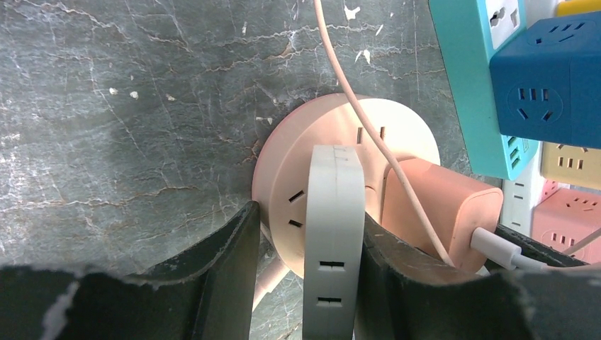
Give me the range from the camera to the surface at 409,147.
Looks like 6.1 inches.
Is the surface at 245,20 at a shallower depth than the surface at 376,228?
No.
How far away does the surface at 490,256 sit from the point where this was shot?
4.8 inches from the camera.
How much distance separates the camera from the surface at 517,115?
The surface at 517,115 sits about 7.8 inches away.
Can you tell how far the surface at 130,49 is from the camera?
Around 4.6 inches.
Is the surface at 176,141 more distant from the camera than 2.6 inches?
Yes.
